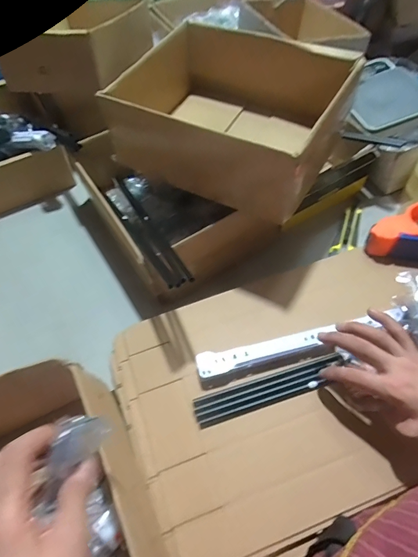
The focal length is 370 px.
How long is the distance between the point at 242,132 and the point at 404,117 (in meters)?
0.329

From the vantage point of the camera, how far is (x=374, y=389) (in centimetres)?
40.6

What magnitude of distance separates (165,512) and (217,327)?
24.1 cm

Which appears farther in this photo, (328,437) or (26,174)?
(26,174)

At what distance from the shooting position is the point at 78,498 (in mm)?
270

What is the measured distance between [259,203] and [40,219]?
1.526ft

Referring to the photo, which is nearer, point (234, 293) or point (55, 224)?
point (234, 293)

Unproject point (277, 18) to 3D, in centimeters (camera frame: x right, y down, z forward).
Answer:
(15.8, -59.7, 84.1)

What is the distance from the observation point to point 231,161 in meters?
0.493

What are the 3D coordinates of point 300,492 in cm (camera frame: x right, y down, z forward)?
(10.9, 25.5, 43.8)

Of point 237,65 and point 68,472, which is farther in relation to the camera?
point 237,65

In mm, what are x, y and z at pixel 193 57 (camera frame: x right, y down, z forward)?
(-29, -400, 662)

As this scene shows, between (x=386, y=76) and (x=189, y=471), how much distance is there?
0.822 meters

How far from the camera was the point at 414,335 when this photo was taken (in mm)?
483

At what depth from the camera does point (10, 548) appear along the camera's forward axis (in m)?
0.232

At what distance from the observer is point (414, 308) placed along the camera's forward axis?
1.632 feet

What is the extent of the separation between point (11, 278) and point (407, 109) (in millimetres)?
819

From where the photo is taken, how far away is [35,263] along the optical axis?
2.255ft

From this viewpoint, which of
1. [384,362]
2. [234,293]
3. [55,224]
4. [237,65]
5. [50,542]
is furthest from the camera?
[55,224]

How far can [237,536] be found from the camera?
418 millimetres

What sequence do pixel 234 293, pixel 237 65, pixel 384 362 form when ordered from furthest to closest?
pixel 237 65, pixel 234 293, pixel 384 362

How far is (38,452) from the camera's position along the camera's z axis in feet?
0.915

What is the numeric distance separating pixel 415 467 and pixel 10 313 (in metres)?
0.639
